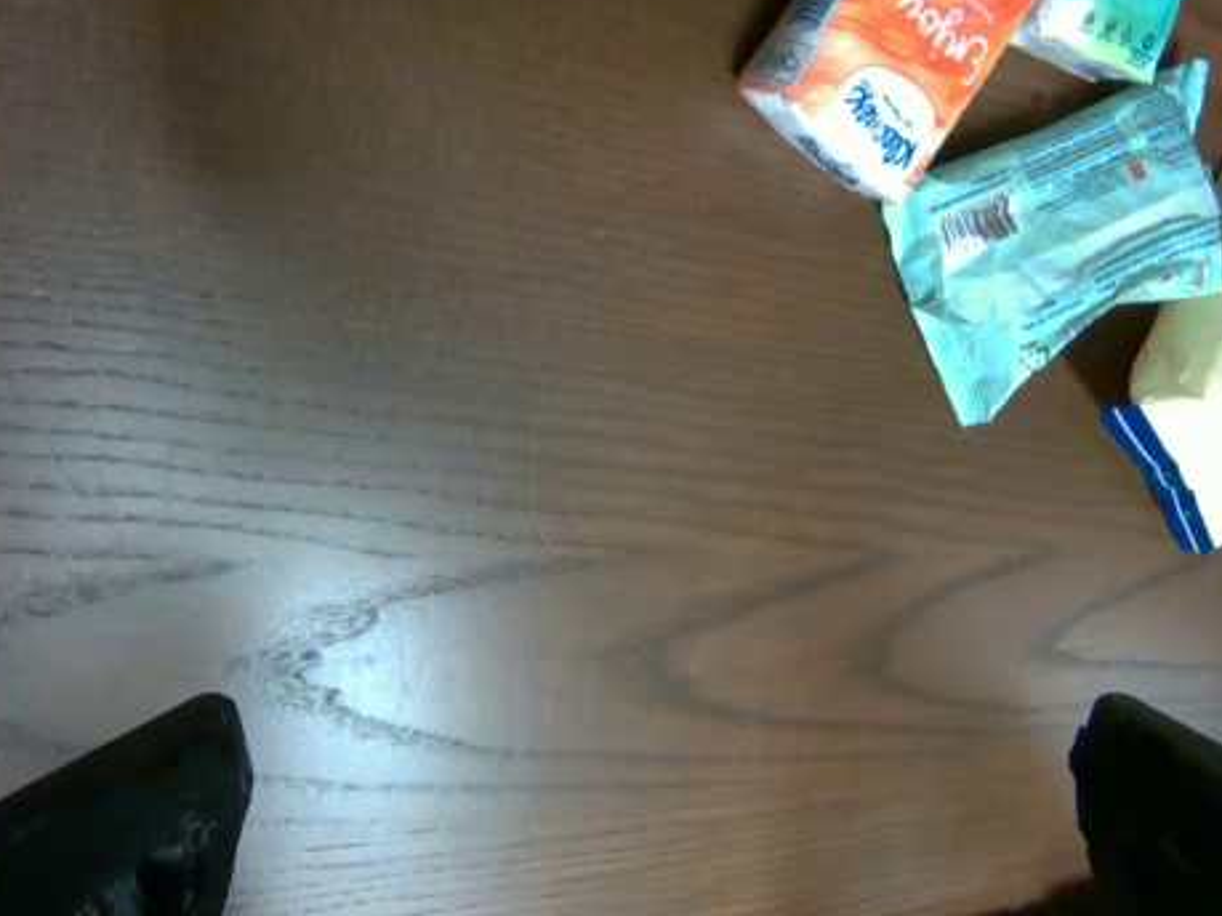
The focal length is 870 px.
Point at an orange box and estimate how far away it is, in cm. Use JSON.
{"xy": [893, 35], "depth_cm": 21.8}
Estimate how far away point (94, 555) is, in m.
0.215
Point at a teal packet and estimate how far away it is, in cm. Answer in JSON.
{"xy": [1058, 227], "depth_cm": 26.0}
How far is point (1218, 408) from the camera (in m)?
0.310
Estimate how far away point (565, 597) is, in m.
0.272
